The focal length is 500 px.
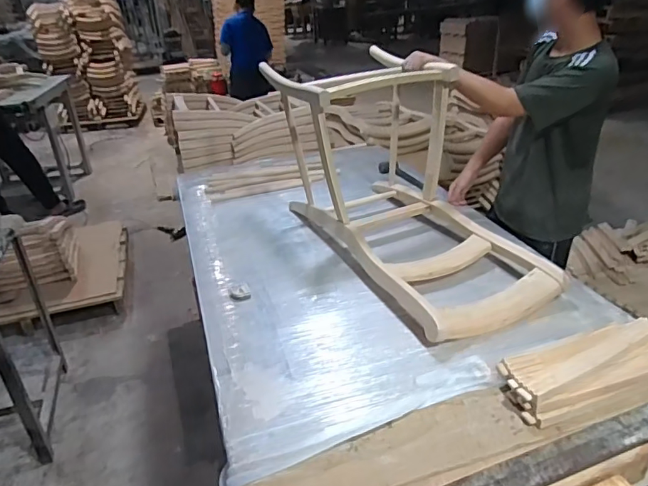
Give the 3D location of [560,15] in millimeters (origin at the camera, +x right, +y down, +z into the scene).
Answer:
(683, -658, 1448)

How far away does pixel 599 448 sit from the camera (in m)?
0.848

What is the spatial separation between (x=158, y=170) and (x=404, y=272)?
1.691 metres

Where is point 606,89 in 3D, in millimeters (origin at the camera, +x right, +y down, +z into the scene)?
(804, -437, 1425)

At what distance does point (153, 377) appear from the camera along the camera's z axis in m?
2.390

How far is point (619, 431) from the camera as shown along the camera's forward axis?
0.872 meters

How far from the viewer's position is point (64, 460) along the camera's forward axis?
73.11 inches

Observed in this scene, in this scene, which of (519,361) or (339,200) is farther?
(339,200)

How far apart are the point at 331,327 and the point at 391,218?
1.897 ft

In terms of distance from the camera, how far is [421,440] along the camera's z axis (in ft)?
3.132

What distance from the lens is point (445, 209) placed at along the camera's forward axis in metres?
1.575

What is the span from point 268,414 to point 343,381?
17.9cm

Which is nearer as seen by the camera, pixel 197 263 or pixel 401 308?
pixel 401 308

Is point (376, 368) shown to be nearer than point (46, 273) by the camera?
Yes

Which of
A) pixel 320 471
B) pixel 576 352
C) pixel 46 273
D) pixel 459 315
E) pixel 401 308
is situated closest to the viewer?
pixel 320 471

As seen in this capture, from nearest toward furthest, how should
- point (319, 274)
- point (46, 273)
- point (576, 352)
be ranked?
point (576, 352), point (319, 274), point (46, 273)

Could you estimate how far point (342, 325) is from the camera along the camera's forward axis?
1.265 metres

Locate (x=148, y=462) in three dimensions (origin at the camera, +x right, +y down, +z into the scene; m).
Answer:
(-0.642, 0.805, 1.838)

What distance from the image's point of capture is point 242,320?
1308 millimetres

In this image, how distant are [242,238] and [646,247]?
6.031 feet

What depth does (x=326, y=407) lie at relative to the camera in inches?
40.30

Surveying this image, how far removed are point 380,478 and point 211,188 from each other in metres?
1.504

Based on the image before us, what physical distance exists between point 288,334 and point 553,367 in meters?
0.602
